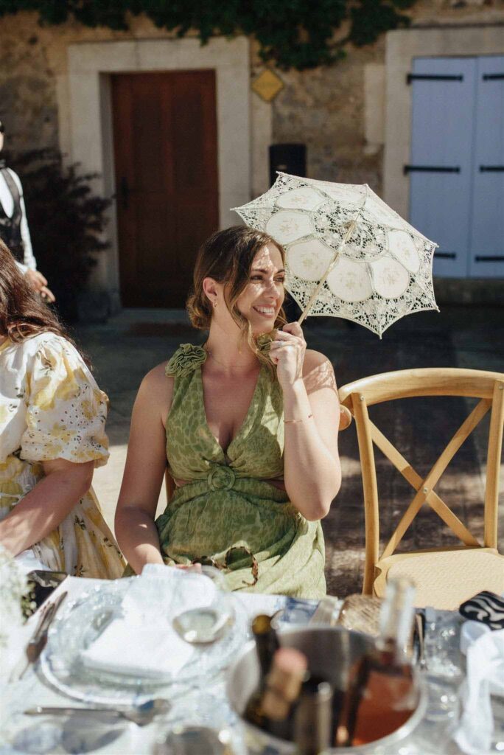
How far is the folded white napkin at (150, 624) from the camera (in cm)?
127.2
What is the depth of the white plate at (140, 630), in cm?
128.0
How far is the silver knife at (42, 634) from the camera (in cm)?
134.2
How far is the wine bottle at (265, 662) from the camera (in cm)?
98.4
